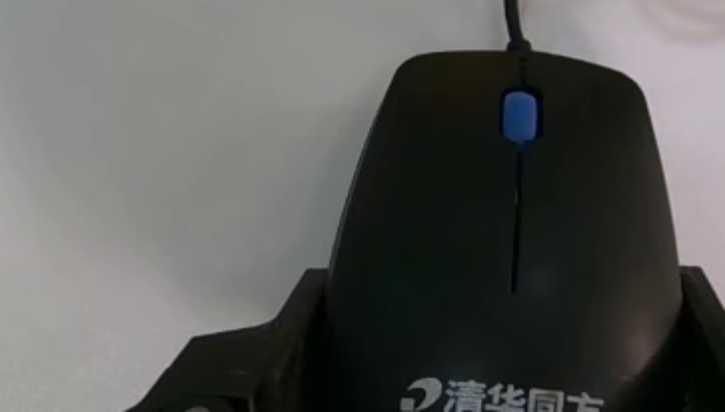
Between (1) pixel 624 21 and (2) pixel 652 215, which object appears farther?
(1) pixel 624 21

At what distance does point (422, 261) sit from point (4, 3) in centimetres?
12.1

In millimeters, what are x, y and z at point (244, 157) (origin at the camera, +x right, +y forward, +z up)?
(-23, 179, 9)

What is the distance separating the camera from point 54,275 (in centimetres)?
16.9

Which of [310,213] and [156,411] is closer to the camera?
[156,411]

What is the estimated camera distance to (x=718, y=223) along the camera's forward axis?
0.166 m

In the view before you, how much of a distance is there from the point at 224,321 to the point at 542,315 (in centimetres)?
6.5

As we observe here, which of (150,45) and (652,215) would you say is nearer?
(652,215)

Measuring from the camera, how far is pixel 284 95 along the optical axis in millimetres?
186

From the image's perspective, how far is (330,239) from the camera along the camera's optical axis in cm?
17.0

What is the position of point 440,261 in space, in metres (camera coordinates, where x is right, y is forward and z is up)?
(0.012, 0.129, -0.008)

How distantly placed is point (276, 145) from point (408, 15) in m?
0.042

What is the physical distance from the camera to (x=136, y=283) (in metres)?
0.167

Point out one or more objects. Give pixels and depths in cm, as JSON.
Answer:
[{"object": "mouse", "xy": [502, 323], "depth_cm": 12.3}]

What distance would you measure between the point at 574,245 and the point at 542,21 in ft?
0.252

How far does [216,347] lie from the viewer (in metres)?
0.129

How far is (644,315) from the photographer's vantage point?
12.7 centimetres

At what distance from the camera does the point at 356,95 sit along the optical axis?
0.185 metres
